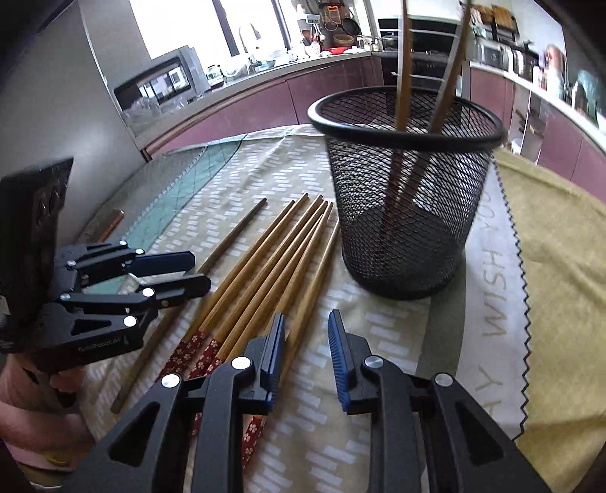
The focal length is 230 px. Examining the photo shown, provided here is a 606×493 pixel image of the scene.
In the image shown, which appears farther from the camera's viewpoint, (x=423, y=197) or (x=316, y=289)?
(x=316, y=289)

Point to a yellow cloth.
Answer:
(560,266)

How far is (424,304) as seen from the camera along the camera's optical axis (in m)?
0.119

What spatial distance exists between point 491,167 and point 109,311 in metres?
0.345

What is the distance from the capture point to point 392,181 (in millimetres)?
74

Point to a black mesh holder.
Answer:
(406, 190)

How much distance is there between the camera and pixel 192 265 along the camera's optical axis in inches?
7.19

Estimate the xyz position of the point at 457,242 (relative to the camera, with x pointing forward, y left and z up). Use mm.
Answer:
(95, -74, 10)

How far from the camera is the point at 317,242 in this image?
0.165 metres

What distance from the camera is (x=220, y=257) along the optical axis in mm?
182

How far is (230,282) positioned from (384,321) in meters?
0.107

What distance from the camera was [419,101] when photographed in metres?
0.093

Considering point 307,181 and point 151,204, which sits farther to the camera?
point 151,204

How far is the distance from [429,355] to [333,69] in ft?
5.366

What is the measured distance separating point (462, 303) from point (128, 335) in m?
0.182

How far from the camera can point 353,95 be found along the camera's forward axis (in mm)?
103

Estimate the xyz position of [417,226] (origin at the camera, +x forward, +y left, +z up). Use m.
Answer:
(0.086, -0.046, 0.015)

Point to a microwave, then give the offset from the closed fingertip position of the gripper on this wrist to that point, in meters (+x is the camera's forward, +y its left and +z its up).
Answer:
[159, 87], offset (0.400, 0.518, 0.660)

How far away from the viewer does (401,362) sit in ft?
0.338

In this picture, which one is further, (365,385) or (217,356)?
(217,356)
